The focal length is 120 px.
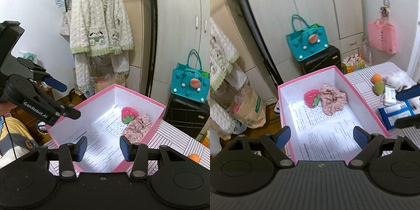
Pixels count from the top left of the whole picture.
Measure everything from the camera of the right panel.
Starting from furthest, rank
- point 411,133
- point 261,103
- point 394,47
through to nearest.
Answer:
point 261,103
point 394,47
point 411,133

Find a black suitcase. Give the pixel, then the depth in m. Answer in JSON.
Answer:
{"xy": [321, 62], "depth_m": 0.923}

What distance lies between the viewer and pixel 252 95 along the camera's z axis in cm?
101.5

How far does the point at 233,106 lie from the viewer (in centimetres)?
92.7

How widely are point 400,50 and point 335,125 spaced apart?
3.133ft

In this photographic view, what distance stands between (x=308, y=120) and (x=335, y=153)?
0.148 metres

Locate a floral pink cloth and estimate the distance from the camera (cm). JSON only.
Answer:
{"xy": [333, 99], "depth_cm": 40.7}

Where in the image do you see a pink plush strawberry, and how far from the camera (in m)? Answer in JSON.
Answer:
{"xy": [311, 97], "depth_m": 0.405}

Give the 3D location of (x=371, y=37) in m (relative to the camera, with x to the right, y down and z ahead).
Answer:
(0.549, -0.660, 0.963)

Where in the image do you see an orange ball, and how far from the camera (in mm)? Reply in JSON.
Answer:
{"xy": [376, 78], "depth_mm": 422}

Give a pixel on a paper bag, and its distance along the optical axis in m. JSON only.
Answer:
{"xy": [250, 110], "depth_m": 0.929}

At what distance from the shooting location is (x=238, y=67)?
0.905 metres

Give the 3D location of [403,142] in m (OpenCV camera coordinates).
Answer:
(0.070, 0.031, 0.074)

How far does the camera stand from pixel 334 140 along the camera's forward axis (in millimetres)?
343

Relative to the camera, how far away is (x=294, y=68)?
111.1cm

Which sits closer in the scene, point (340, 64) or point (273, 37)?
point (273, 37)

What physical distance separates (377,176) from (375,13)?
1.300 metres

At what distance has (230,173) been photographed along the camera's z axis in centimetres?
4.1

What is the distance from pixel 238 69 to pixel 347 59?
3.836ft

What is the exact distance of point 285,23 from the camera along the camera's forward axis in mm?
781

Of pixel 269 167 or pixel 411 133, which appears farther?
pixel 411 133

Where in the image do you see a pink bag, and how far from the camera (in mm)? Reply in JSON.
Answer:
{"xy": [382, 37], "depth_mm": 843}

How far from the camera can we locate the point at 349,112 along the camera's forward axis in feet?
1.269
